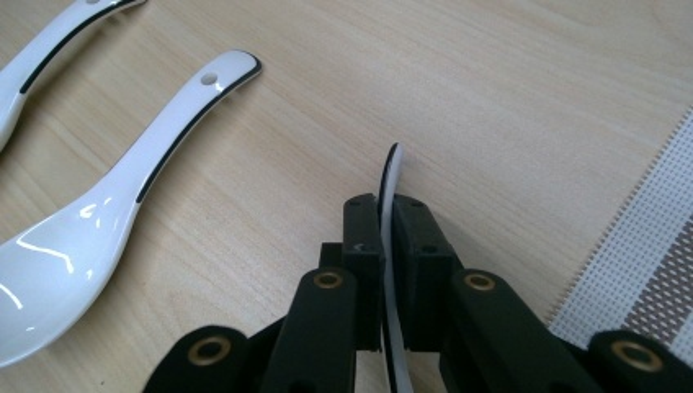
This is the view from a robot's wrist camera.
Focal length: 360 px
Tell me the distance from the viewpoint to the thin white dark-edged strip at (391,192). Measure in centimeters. Roughly 10.3 centimeters.
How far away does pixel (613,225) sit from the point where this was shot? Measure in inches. Around 4.0 inches.
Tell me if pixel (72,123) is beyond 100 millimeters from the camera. yes
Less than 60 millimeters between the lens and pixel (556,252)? no
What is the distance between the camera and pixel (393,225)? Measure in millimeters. About 91 millimeters from the camera.
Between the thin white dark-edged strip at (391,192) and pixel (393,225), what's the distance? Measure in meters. Straight line: 0.015 meters.
